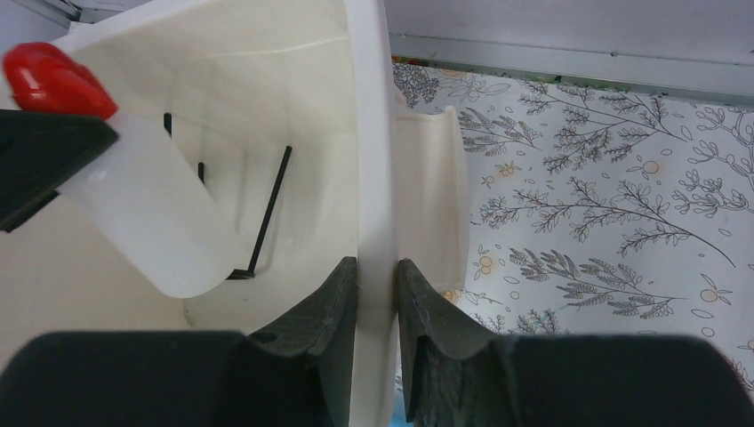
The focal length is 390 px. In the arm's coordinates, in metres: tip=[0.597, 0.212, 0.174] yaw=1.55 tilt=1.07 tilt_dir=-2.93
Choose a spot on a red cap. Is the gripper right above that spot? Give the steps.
Red cap: at (53, 84)
Where the gripper would land: (378, 265)
Error right in the picture ≈ -0.129 m
Error up in the picture ≈ 0.076 m
Picture right, in the arm's axes = (cos(yaw), sin(yaw)) = (cos(1.55), sin(1.55)) = (0.021, 1.000)
Picture up, in the arm's axes = (-sin(yaw), cos(yaw)) = (-1.000, 0.021)
Move = error right × picture right + error up × picture up = -0.129 × (0.021, 1.000) + 0.076 × (-1.000, 0.021) = (-0.079, -0.127) m
New position = tip + move = (0.597, 0.212) + (-0.079, -0.127) = (0.518, 0.085) m
Length of the move = √((-0.079)² + (-0.127)²) = 0.150 m
Lined up (within 0.02 m)? 0.150 ≥ 0.02, so no
